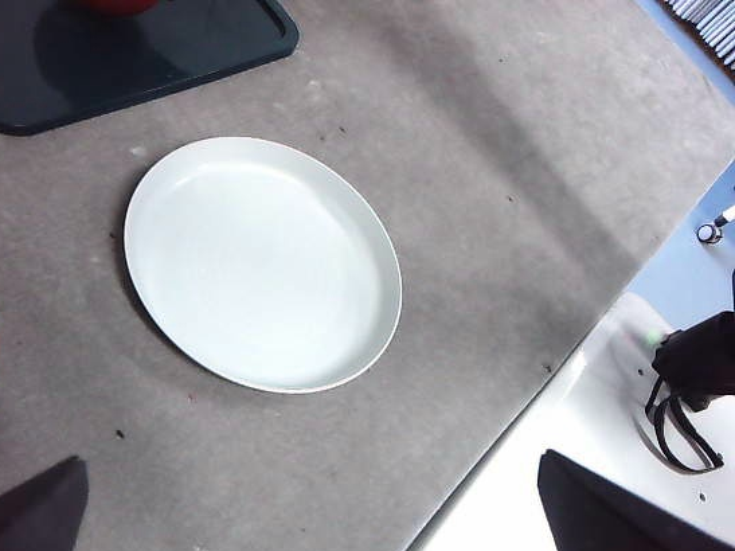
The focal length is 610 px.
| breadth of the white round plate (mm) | 187 |
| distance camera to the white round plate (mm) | 405 |
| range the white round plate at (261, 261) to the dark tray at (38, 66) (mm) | 188 |
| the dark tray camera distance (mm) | 394 |
